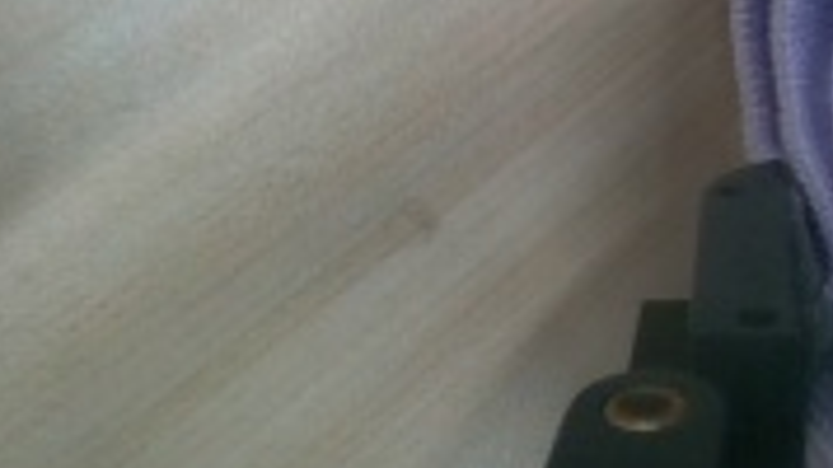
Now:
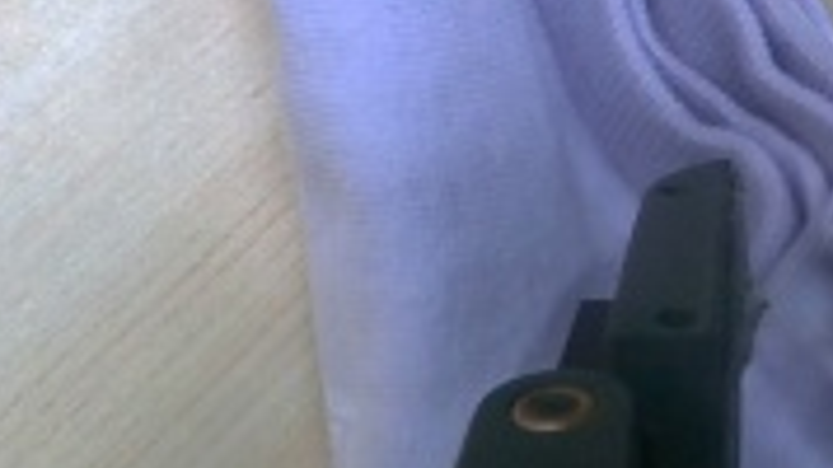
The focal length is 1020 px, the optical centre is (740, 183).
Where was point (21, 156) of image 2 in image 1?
out of view
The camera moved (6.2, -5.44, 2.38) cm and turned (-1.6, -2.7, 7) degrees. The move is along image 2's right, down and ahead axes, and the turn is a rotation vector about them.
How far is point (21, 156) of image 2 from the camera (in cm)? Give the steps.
Same point in image 1: out of view, so can't triangulate
Depth ≈ 11.5 cm
